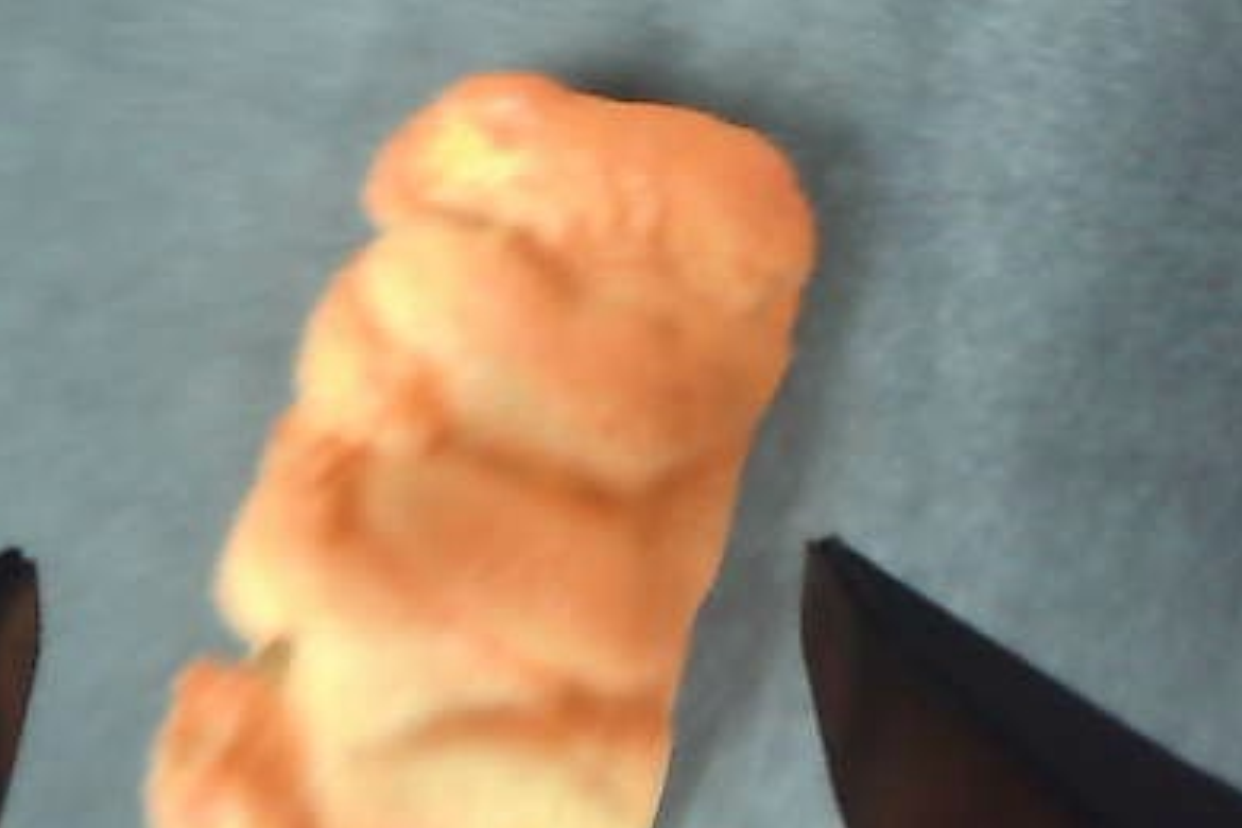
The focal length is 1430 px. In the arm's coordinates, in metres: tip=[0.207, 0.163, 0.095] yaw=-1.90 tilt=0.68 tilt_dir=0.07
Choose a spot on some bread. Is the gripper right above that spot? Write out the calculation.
Bread: at (488, 542)
Going straight down, the gripper lands at: (523, 596)
Error right in the image: about -0.004 m
Error up in the image: about 0.006 m
Image right, in the arm's axes = (cos(yaw), sin(yaw)) = (cos(-1.90), sin(-1.90)) = (-0.323, -0.946)
Image up, in the arm's axes = (-sin(yaw), cos(yaw)) = (0.946, -0.323)
Move = error right * image right + error up * image up = -0.004 * (-0.323, -0.946) + 0.006 * (0.946, -0.323) = (0.007, 0.002) m
Goal = tip + move = (0.207, 0.163) + (0.007, 0.002) = (0.214, 0.165) m
Length of the move = sqrt(0.007^2 + 0.002^2) = 0.007 m
Lined up (within 0.02 m)? 0.007 < 0.02, so yes
